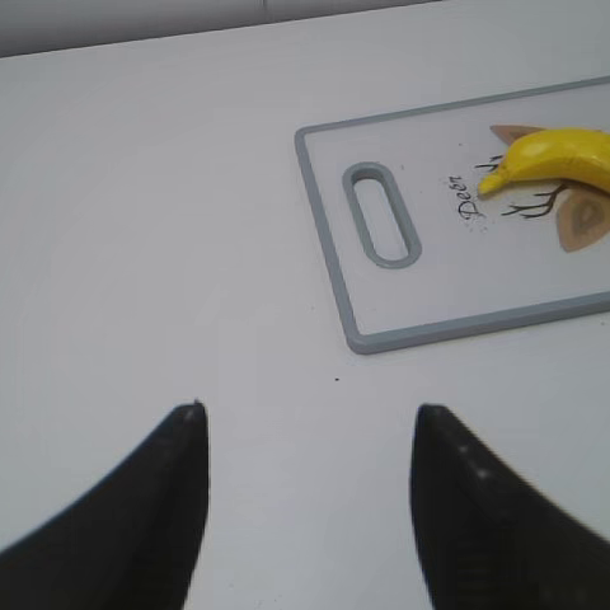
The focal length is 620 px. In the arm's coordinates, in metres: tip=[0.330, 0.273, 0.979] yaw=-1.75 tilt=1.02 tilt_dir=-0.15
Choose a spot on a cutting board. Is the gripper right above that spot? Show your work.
Cutting board: pixel (431, 263)
Going straight down, the gripper lands: below the picture
Error right in the picture ≈ 0.079 m
Error up in the picture ≈ 0.227 m
Picture right, in the arm's axes = (cos(yaw), sin(yaw)) = (cos(-1.75), sin(-1.75)) = (-0.178, -0.984)
Picture up, in the arm's axes = (-sin(yaw), cos(yaw)) = (0.984, -0.178)
Move = error right × picture right + error up × picture up = 0.079 × (-0.178, -0.984) + 0.227 × (0.984, -0.178) = (0.209, -0.118) m
Target = tip + move = (0.330, 0.273) + (0.209, -0.118) = (0.539, 0.155) m
Distance to move = √(0.209² + (-0.118)²) = 0.240 m
Lined up (within 0.02 m)? 0.240 ≥ 0.02, so no
